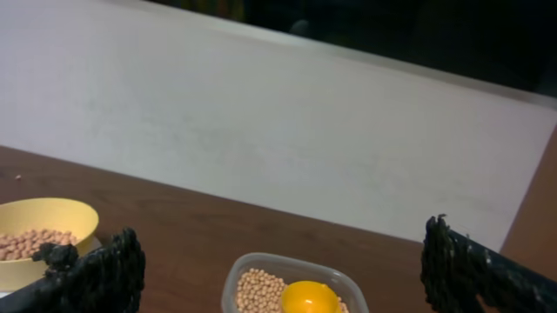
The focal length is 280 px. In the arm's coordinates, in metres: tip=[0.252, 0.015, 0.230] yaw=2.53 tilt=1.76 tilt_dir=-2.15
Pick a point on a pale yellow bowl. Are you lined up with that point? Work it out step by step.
Pale yellow bowl: at (50, 213)
Spot straight below the gripper: below the image
Offset right in the image ≈ -0.255 m
Offset up in the image ≈ 0.238 m
Image right, in the arm's axes = (cos(yaw), sin(yaw)) = (cos(2.53), sin(2.53)) = (-0.819, 0.574)
Image up, in the arm's axes = (-sin(yaw), cos(yaw)) = (-0.574, -0.819)
Move = offset right × image right + offset up × image up = -0.255 × (-0.819, 0.574) + 0.238 × (-0.574, -0.819) = (0.072, -0.341) m
Goal = tip + move = (0.252, 0.015) + (0.072, -0.341) = (0.324, -0.326) m
Length of the move = √(0.072² + (-0.341)²) = 0.349 m
Lined up (within 0.02 m)? 0.349 ≥ 0.02, so no
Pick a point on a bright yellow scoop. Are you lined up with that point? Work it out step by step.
Bright yellow scoop: at (308, 296)
Spot straight below the gripper: below the image
Offset right in the image ≈ 0.073 m
Offset up in the image ≈ 0.190 m
Image right, in the arm's axes = (cos(yaw), sin(yaw)) = (cos(2.53), sin(2.53)) = (-0.819, 0.574)
Image up, in the arm's axes = (-sin(yaw), cos(yaw)) = (-0.574, -0.819)
Move = offset right × image right + offset up × image up = 0.073 × (-0.819, 0.574) + 0.190 × (-0.574, -0.819) = (-0.169, -0.114) m
Goal = tip + move = (0.252, 0.015) + (-0.169, -0.114) = (0.083, -0.099) m
Length of the move = √((-0.169)² + (-0.114)²) = 0.204 m
Lined up (within 0.02 m)? 0.204 ≥ 0.02, so no
